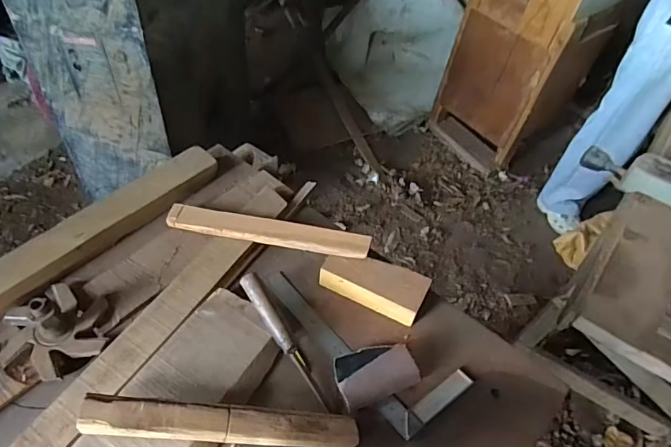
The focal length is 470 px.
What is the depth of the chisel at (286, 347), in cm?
61.5
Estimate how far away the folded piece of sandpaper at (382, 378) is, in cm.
59.3
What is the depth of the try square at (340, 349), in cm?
65.6
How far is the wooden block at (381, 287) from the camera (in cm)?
68.0
